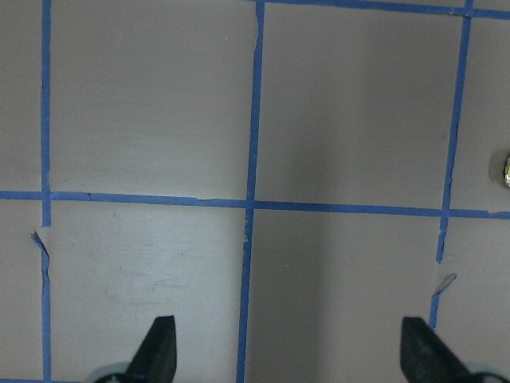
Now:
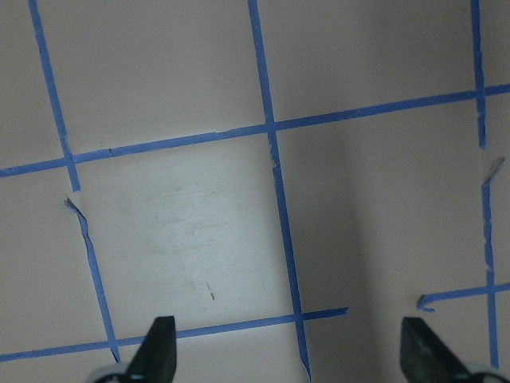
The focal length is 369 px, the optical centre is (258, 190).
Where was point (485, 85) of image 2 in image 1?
[451, 207]
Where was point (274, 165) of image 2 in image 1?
[246, 240]
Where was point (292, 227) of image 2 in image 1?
[251, 301]
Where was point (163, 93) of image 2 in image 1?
[154, 152]
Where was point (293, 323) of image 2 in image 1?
out of view
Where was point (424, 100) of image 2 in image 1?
[394, 209]
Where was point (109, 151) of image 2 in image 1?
[88, 195]
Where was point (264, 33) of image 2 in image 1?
[261, 119]
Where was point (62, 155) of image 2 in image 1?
[40, 189]
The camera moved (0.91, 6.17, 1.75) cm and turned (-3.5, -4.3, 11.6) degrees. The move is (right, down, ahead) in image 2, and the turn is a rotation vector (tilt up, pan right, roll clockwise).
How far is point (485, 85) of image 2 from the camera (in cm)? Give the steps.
Same point in image 1: (451, 207)
Lens distortion: small
With the camera's turn undone = (451, 207) rotated by (3.5, 4.3, -11.6) degrees = (485, 141)
Shift in y = 141 - 85 = 56 px
Pixels from centre = 141 - 190 = -49 px
Depth = (focal length × move down - pixels from centre × move ahead) / shift = (369 × 6.17 - (-49) × 1.75) / 56 = (2276.73 - (-85.75)) / 56 = 2362.48 / 56 = 42.2 cm
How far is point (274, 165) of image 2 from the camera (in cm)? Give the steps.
Same point in image 1: (246, 240)
Lens distortion: small
With the camera's turn undone = (246, 240) rotated by (3.5, 4.3, -11.6) degrees = (281, 216)
Shift in y = 216 - 165 = 51 px
Pixels from centre = 216 - 190 = 26 px
Depth = (focal length × move down - pixels from centre × move ahead) / shift = (369 × 6.17 - 26 × 1.75) / 51 = (2276.73 - 45.5) / 51 = 2231.23 / 51 = 43.7 cm
